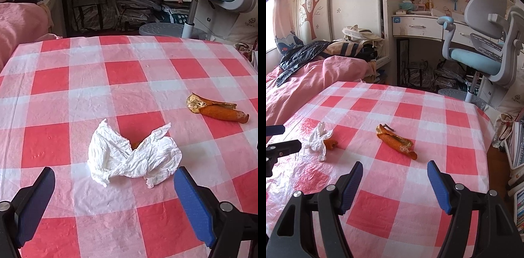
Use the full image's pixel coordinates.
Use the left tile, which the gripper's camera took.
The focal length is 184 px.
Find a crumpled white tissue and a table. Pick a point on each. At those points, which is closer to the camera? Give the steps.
Crumpled white tissue: at (133, 155), depth: about 16.5 cm
Table: at (144, 255), depth: about 12.6 cm
Comparison: 12.6 < 16.5
Closer: table
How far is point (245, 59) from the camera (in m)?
0.32
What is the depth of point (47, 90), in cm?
24.4
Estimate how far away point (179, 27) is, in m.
0.94
